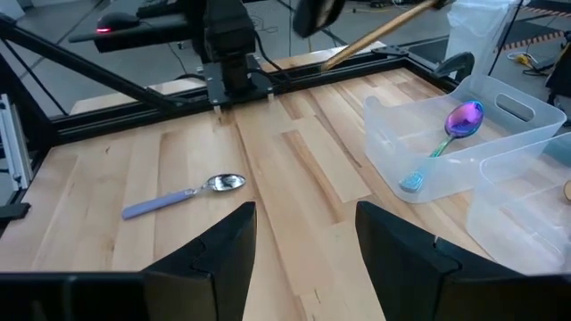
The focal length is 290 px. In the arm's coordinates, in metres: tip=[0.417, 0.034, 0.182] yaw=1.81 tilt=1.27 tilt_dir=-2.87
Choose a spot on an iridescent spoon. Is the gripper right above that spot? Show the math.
Iridescent spoon: pixel (457, 120)
Where the gripper would land: below the image
Error right in the image ≈ 0.221 m
Error up in the image ≈ 0.284 m
Image right, in the arm's axes = (cos(yaw), sin(yaw)) = (cos(1.81), sin(1.81)) = (-0.237, 0.972)
Image up, in the arm's axes = (-sin(yaw), cos(yaw)) = (-0.972, -0.237)
Move = error right × image right + error up × image up = 0.221 × (-0.237, 0.972) + 0.284 × (-0.972, -0.237) = (-0.328, 0.148) m
Target = tip + move = (0.417, 0.034) + (-0.328, 0.148) = (0.089, 0.182) m
Length of the move = √((-0.328)² + 0.148²) = 0.360 m
Lined up (within 0.02 m)? 0.360 ≥ 0.02, so no
